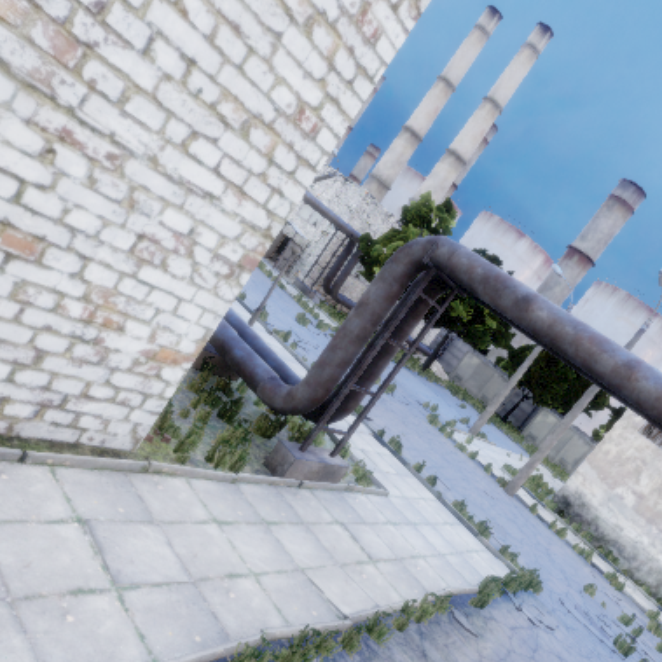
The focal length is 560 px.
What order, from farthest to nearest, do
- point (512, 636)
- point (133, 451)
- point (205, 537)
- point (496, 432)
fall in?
point (496, 432) > point (512, 636) > point (133, 451) > point (205, 537)

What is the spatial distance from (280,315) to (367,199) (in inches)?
658

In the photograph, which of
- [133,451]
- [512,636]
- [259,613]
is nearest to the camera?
[259,613]

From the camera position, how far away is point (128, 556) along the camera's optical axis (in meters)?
6.22

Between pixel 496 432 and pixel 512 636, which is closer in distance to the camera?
pixel 512 636

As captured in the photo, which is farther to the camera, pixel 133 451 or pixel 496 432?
pixel 496 432

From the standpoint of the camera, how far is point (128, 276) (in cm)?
696

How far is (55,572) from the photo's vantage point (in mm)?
5516

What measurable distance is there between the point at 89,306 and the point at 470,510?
1318 centimetres

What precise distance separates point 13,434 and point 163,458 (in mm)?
2117

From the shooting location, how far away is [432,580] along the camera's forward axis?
403 inches

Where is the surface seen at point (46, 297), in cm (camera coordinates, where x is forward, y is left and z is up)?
(654, 301, 29)

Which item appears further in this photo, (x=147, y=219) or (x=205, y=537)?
(x=205, y=537)

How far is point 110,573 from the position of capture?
5835mm

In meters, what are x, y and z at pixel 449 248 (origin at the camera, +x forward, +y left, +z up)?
(9.62, -2.06, 1.34)

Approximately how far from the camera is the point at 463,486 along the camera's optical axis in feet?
61.0

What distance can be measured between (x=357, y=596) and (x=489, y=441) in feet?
87.9

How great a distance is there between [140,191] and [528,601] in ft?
39.0

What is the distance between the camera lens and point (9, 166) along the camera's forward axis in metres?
5.77

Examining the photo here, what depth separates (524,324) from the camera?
335 inches

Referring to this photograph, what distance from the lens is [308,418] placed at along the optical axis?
38.7 feet

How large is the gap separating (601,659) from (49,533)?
40.7 ft

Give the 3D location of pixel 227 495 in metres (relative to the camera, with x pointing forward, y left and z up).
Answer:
(8.76, 1.59, -2.62)
